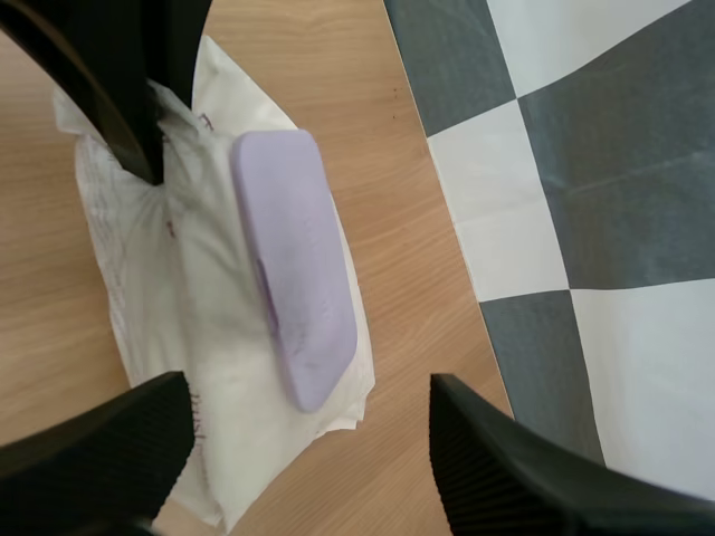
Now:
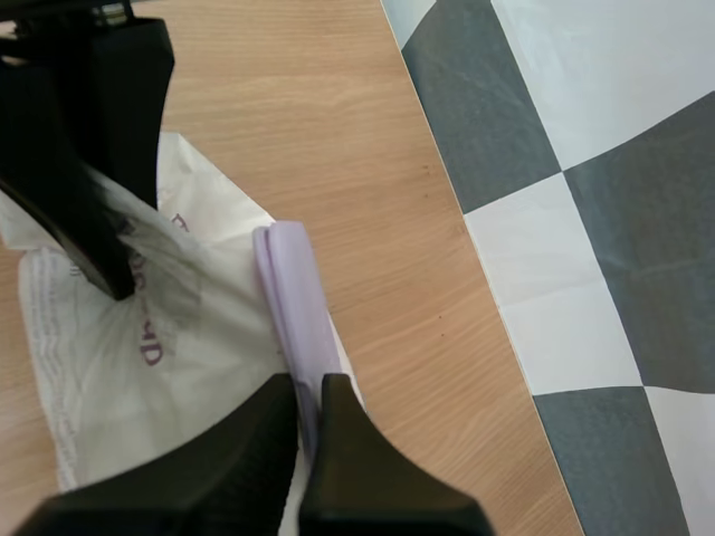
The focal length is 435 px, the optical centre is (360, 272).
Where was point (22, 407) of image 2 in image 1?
[38, 279]
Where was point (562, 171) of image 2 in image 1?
[516, 98]
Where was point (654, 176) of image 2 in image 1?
[592, 104]
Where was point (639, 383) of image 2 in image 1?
[566, 287]
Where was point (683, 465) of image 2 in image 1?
[593, 349]
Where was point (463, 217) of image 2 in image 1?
[426, 139]
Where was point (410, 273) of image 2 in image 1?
[378, 187]
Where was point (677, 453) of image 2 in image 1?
[590, 341]
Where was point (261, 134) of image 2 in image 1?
[243, 43]
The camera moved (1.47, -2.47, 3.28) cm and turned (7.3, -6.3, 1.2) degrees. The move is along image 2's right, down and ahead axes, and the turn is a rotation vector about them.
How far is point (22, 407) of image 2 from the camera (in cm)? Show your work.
Match in image 1: (38, 279)
Lens distortion: small
Corrected for the turn = (38, 279) rotated by (-7.3, 6.3, -1.2) degrees = (105, 338)
Disparity in x = 105 - 22 = 83 px
Pixels from centre = 105 - 360 = -255 px
Depth = (focal length * move right - pixels from centre * move ahead) / disparity = (435 * 1.47 - (-255) * 3.28) / 83 = (639.45 - (-836.4)) / 83 = 1475.85 / 83 = 17.8 cm
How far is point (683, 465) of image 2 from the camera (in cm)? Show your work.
Match in image 1: (593, 349)
Lens distortion: small
Corrected for the turn = (593, 349) rotated by (-7.3, 6.3, -1.2) degrees = (670, 410)
Disparity in y = 410 - 465 = -55 px
Pixels from centre = 410 - 272 = 138 px
Depth = (focal length * move down - pixels from centre * move ahead) / disparity = (435 * (-2.47) - 138 * 3.28) / (-55) = (-1074.45 - 452.64) / (-55) = -1527.09 / (-55) = 27.8 cm
